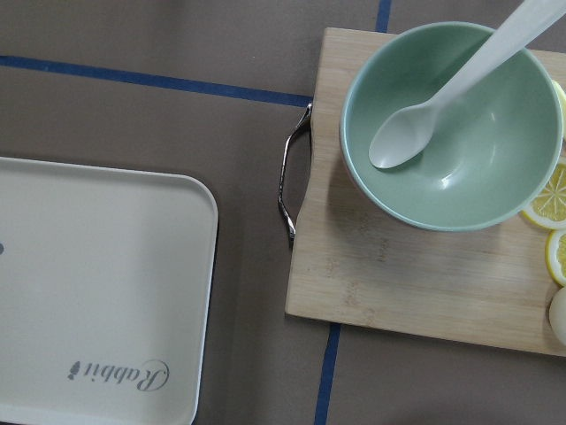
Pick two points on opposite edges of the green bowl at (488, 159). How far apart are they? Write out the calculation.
True size ≈ 13.7 cm
Edge pixels: (358, 73), (545, 183)
Size in pixels = √((545 − 358)² + (183 − 73)²) = 217 px
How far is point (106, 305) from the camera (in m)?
0.35
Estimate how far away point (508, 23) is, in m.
0.25
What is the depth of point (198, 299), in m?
0.35
